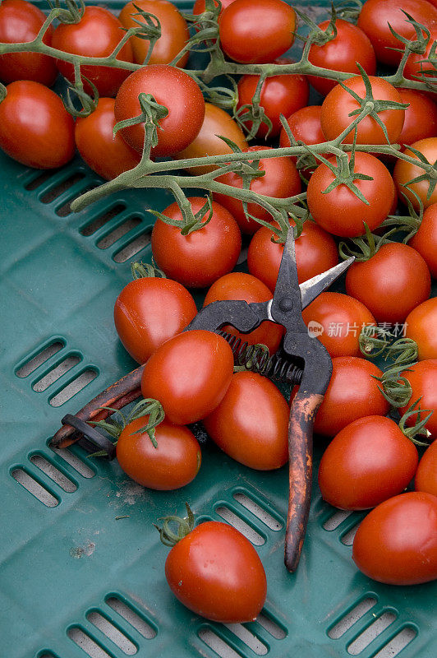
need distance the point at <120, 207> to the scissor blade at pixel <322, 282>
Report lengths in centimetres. It comes to 17.5 centimetres.
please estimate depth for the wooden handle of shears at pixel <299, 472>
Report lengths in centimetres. 60.2 centimetres from the camera.
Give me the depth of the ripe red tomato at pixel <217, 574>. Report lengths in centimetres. The ripe red tomato at pixel <217, 574> sits about 57.1 centimetres away.
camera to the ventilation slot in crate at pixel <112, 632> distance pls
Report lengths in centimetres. Looks like 61.9 centimetres.
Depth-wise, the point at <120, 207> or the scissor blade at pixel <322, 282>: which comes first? The scissor blade at pixel <322, 282> sits closer.
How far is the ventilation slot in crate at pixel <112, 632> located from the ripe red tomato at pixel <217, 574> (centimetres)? Around 8.5 centimetres.
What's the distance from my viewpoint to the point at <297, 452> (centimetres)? Roughly 60.4 centimetres.
